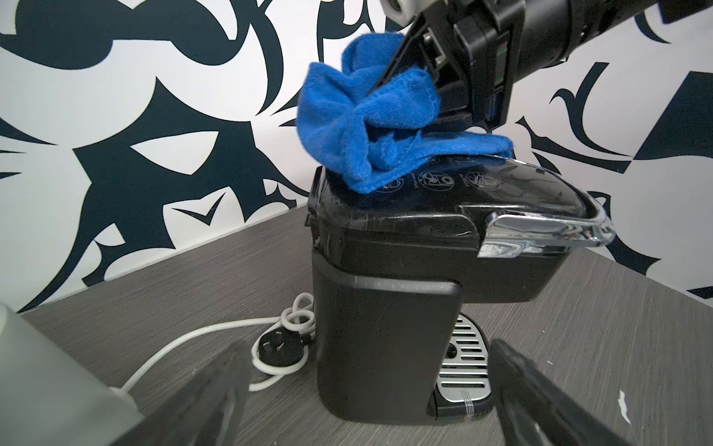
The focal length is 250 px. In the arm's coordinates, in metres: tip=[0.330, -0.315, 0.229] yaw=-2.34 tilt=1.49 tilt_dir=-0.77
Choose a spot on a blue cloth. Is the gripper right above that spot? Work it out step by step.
Blue cloth: at (360, 132)
Going straight down, the gripper lands: below the picture
Gap right in the picture ≈ -0.004 m
Gap up in the picture ≈ 0.076 m
Picture right, in the arm's axes = (cos(yaw), sin(yaw)) = (cos(-2.34), sin(-2.34)) = (-0.696, -0.718)
Picture up, in the arm's axes = (-sin(yaw), cos(yaw)) = (0.718, -0.696)
Move = gap right × picture right + gap up × picture up = -0.004 × (-0.696, -0.718) + 0.076 × (0.718, -0.696) = (0.057, -0.050) m
Target = tip + move = (0.330, -0.315) + (0.057, -0.050) = (0.387, -0.365) m
Length of the move = √(0.057² + (-0.050)²) = 0.076 m
Lined up (within 0.02 m)? 0.076 ≥ 0.02, so no
